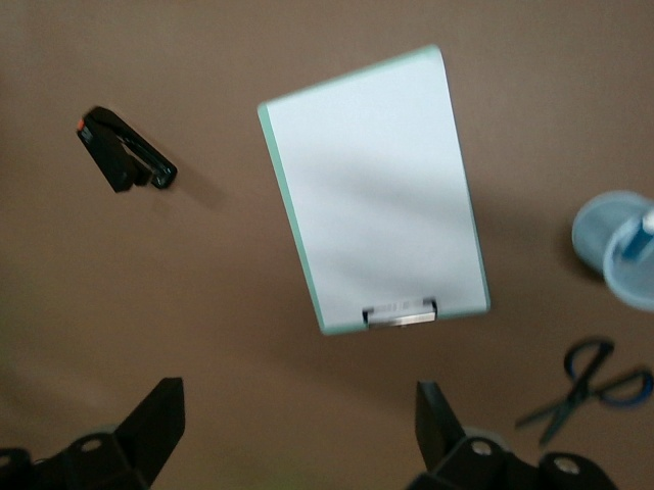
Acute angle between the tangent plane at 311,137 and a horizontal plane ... 0°
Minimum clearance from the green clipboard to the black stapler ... 0.134 m
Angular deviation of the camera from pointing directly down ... 21°
